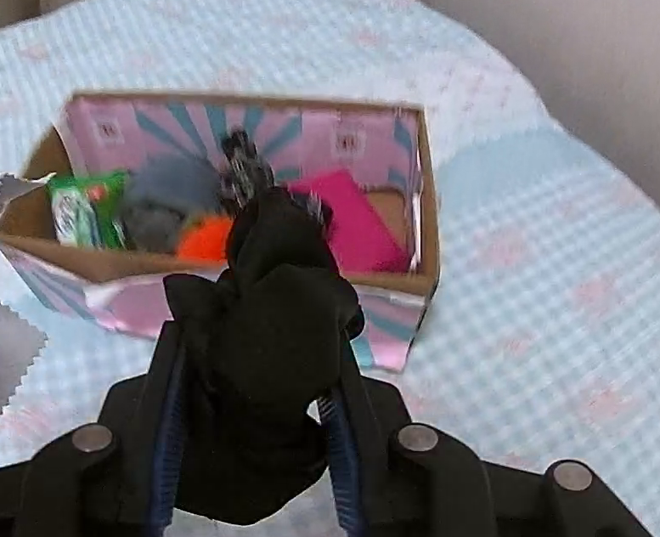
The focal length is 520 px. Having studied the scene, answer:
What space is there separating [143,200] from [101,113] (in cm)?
11.2

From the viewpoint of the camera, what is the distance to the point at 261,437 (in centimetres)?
9.9

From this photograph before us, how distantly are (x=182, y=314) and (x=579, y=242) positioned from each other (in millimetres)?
429

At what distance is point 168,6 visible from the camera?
24.93 inches

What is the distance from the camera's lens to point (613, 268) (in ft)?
1.415

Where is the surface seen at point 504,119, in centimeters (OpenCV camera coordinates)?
(19.9, -16.0, 54.7)

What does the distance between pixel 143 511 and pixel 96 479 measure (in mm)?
10

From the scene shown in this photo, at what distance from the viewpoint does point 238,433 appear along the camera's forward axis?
0.100 metres

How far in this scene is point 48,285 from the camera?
358 millimetres

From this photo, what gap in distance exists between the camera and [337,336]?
99 millimetres

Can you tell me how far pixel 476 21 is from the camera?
0.830 metres

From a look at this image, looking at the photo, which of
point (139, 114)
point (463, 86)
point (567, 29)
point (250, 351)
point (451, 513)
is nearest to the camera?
point (451, 513)

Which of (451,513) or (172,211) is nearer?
(451,513)

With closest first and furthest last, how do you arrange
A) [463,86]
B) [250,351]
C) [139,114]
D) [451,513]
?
[451,513], [250,351], [139,114], [463,86]

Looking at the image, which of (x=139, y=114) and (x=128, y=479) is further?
(x=139, y=114)

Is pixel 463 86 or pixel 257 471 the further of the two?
pixel 463 86

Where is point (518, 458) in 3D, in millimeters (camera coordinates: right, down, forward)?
(134, 134, 332)

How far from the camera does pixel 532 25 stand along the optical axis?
0.715 metres

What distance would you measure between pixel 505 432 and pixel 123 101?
404 millimetres

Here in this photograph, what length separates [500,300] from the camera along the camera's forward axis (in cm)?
41.1

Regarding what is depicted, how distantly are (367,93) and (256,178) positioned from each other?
0.255m

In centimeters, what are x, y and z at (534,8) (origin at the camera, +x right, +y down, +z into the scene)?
(33.2, -38.5, 69.4)
